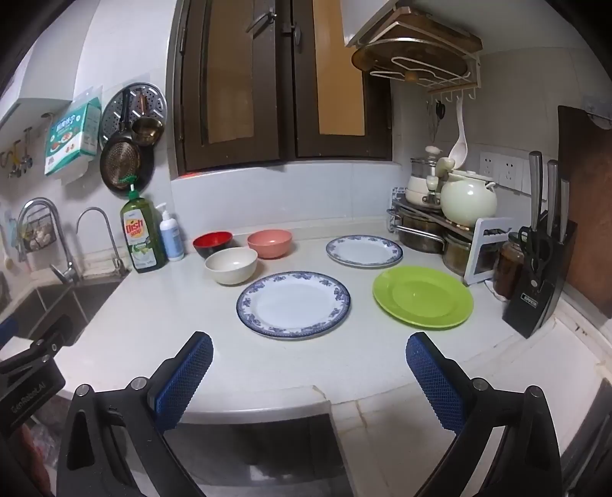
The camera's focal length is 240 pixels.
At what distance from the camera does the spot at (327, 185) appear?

27.4 inches

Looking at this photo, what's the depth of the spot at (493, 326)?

13.1 inches

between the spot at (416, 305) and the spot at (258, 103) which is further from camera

the spot at (258, 103)

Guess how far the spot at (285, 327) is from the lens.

14.9 inches

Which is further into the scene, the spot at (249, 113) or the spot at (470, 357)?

the spot at (249, 113)

